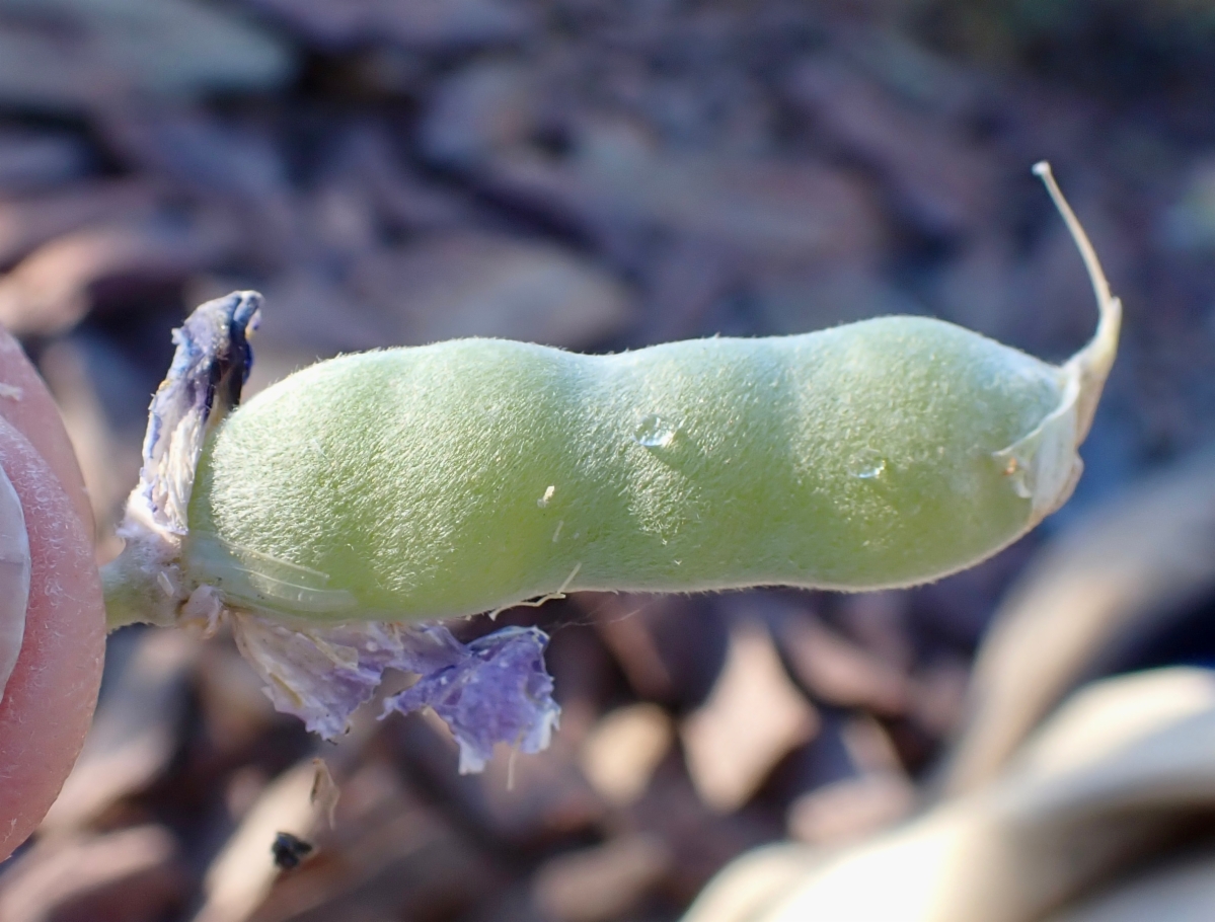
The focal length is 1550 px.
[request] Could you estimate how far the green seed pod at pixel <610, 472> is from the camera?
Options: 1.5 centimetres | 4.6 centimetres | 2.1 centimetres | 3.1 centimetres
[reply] 4.6 centimetres
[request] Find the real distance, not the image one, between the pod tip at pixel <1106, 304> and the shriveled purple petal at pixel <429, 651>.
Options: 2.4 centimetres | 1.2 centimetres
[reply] 2.4 centimetres
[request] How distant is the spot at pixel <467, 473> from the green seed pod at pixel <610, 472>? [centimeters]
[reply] 0.4 centimetres
